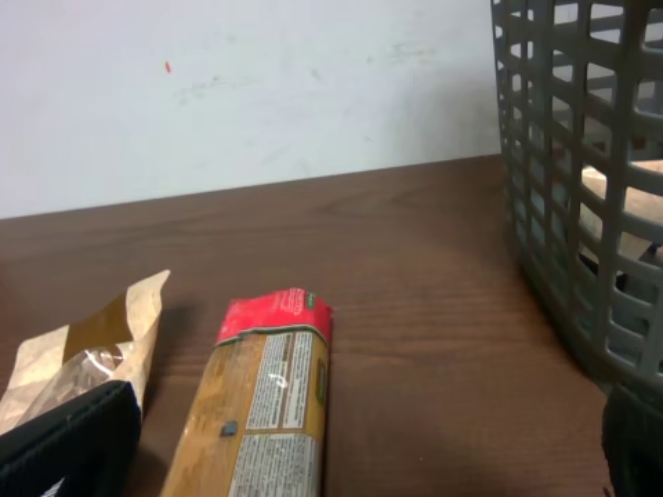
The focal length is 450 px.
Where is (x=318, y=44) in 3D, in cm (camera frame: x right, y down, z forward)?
(-1.5, -24.6, 54.0)

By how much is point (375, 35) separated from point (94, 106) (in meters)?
0.367

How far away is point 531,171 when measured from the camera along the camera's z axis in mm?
297

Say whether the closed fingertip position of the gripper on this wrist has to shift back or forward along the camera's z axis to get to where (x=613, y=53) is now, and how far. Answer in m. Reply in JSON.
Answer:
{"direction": "forward", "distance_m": 0.074}

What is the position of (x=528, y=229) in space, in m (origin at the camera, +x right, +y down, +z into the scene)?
(0.148, -0.014, 0.331)

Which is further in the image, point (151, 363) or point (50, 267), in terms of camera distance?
point (50, 267)

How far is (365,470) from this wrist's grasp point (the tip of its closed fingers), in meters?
0.188

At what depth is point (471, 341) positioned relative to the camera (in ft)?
1.077

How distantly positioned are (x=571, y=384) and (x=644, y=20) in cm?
21.7

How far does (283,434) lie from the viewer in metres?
0.248

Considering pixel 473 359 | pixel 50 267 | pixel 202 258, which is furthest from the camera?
pixel 50 267

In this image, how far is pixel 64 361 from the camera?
35.6cm

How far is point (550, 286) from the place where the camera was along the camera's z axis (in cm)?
30.7

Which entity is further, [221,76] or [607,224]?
[221,76]

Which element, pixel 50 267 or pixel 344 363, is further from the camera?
pixel 50 267

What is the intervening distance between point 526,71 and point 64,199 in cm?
63.8

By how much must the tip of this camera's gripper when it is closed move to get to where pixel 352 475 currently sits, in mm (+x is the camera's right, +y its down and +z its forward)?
(9, 96, 160)

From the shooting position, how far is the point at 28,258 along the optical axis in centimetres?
55.1

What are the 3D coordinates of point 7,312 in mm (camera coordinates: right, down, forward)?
(-322, 64, 456)

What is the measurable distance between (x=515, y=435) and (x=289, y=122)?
0.463 metres

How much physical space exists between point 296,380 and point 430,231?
0.813 ft

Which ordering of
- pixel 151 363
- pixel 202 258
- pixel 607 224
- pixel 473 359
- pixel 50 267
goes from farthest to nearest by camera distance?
pixel 50 267 → pixel 202 258 → pixel 151 363 → pixel 473 359 → pixel 607 224

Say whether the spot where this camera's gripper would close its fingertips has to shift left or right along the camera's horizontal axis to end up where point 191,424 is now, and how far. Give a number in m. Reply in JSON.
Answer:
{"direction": "left", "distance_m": 0.089}

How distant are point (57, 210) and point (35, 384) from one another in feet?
1.297

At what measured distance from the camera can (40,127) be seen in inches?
23.66

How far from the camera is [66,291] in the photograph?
0.472 meters

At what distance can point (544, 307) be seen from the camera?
13.51 inches
